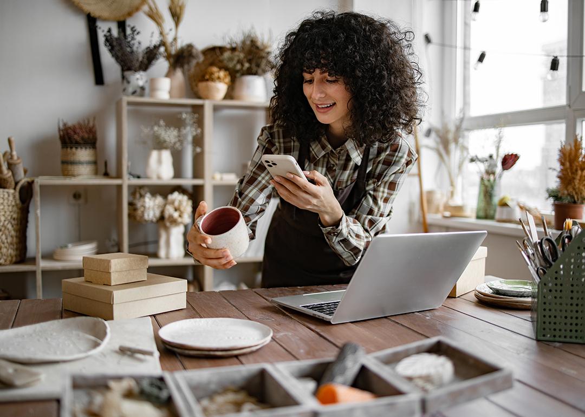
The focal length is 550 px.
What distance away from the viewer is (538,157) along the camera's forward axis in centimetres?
300

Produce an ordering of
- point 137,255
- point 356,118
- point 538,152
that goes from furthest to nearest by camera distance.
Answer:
point 538,152 > point 356,118 > point 137,255

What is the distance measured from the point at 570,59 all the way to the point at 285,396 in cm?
266

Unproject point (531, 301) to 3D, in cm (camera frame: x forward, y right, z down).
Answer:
(132, 58, 22)

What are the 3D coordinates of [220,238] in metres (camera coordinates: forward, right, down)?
(1.30, -0.17, 0.07)

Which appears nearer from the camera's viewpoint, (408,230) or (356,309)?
(356,309)

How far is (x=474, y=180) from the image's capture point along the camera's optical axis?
3500 mm

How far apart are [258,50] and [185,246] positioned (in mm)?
1244

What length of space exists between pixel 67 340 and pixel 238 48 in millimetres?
2519

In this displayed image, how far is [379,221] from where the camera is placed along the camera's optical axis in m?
1.77

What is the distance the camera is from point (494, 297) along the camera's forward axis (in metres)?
1.42

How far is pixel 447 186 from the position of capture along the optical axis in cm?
367

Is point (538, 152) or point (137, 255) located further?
point (538, 152)

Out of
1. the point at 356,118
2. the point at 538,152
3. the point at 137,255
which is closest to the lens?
the point at 137,255

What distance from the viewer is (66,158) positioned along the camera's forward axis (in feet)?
9.72

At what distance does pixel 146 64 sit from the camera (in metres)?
3.10

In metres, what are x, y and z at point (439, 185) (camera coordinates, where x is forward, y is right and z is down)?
(3.70, 1.00, -0.16)

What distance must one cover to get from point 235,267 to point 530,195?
1822 mm

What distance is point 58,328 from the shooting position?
1.10 meters

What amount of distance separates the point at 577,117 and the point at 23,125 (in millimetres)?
2977

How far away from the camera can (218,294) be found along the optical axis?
1521 millimetres

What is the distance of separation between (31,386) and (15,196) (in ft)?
7.57

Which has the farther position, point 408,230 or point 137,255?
point 408,230
